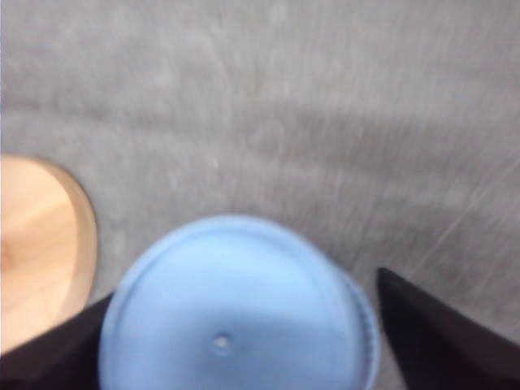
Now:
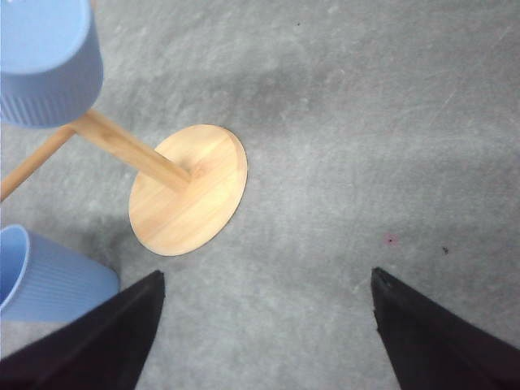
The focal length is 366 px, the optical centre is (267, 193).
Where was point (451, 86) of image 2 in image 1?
[447, 208]
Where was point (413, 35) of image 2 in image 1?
[394, 97]
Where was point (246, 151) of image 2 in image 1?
[100, 229]
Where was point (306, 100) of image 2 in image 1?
[215, 162]
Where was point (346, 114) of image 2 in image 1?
[278, 208]
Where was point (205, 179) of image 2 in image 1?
[11, 279]
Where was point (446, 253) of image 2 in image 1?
out of view
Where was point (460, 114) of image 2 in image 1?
[458, 266]
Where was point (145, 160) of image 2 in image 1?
out of view
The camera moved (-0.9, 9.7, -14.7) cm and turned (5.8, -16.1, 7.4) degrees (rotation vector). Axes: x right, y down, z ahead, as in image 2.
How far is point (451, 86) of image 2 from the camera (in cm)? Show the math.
Same point in image 1: (447, 208)
Lens distortion: small
Corrected for the turn = (447, 208) rotated by (-5.8, 16.1, -7.4) degrees = (605, 217)
Parallax in x = 605 − 451 = 154 px
Pixels from centre = 605 − 267 = 338 px
Depth = (focal length × move right − pixels from centre × move ahead) / parallax = (366 × (-0.9) − 338 × (-14.7)) / 154 = (-329.4 − (-4968.6)) / 154 = 4639.2 / 154 = 30.1 cm
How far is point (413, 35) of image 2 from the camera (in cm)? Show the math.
Same point in image 1: (394, 97)
Lens distortion: small
Corrected for the turn = (394, 97) rotated by (-5.8, 16.1, -7.4) degrees = (506, 100)
Parallax in x = 506 − 413 = 93 px
Pixels from centre = 506 − 267 = 239 px
Depth = (focal length × move right − pixels from centre × move ahead) / parallax = (366 × (-0.9) − 239 × (-14.7)) / 93 = (-329.4 − (-3513.3)) / 93 = 3183.9 / 93 = 34.2 cm
